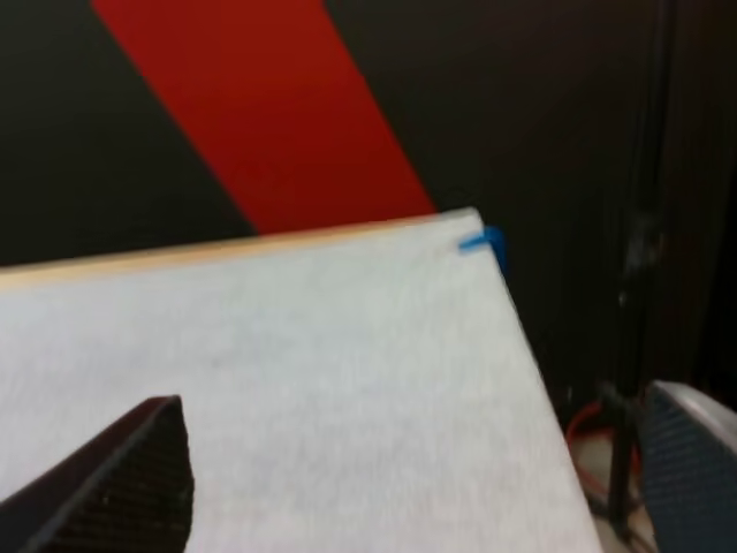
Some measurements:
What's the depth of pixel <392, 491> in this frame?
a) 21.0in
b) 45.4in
a)

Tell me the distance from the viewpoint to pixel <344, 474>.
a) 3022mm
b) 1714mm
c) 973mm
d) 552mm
d)

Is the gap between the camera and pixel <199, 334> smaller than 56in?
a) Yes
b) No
a)

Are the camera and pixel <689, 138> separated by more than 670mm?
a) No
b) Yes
b)

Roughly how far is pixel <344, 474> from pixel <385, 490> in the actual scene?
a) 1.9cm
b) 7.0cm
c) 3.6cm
c)

